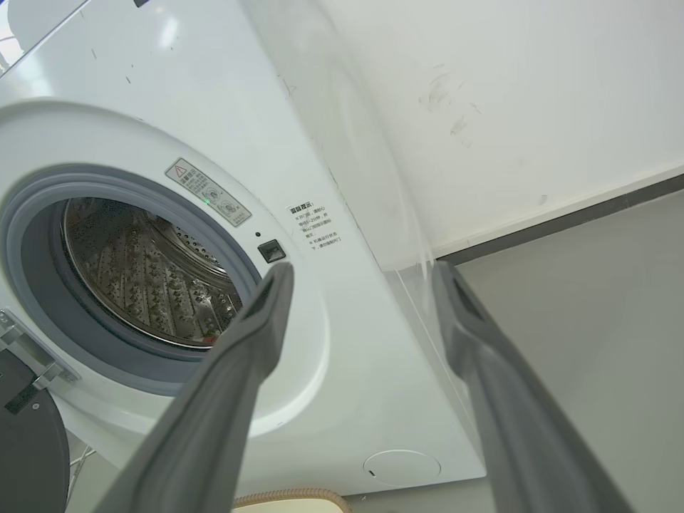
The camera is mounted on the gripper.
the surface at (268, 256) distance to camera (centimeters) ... 37.2
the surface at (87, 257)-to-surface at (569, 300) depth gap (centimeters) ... 13.5
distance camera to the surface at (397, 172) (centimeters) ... 81.6
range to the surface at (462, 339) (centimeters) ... 8.6
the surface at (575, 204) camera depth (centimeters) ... 86.8
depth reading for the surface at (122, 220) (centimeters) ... 76.7
